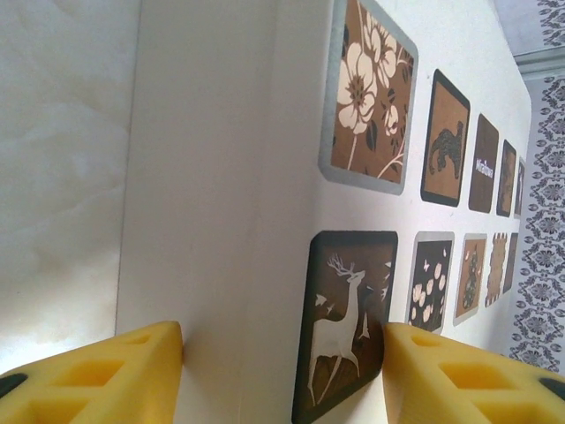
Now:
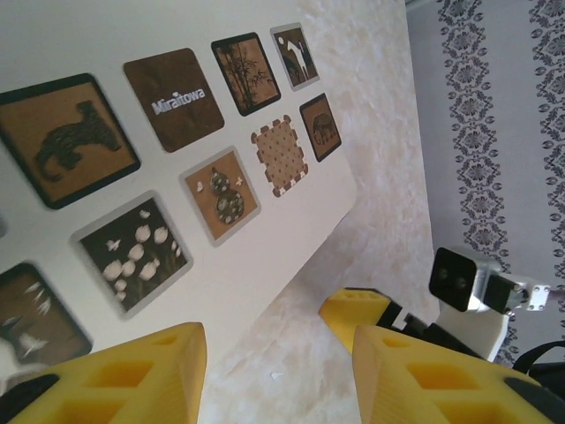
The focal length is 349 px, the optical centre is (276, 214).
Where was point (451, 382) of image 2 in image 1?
on the gripper
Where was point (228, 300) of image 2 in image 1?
hidden
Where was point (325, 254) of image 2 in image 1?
hidden
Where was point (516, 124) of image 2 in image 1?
out of view
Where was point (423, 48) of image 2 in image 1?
hidden
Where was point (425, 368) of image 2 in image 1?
on the gripper
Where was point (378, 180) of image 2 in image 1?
hidden
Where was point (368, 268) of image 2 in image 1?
hidden
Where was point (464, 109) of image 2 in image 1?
[547, 192]
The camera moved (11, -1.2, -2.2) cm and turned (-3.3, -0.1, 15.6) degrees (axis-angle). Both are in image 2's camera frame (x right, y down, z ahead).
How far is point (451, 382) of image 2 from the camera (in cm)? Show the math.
Match in image 1: it moves with the camera, so can't triangulate
Depth by eye ~ 7.1 cm
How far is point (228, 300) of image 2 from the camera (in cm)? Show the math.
Match in image 1: hidden, so can't triangulate
Depth by eye ~ 16.8 cm
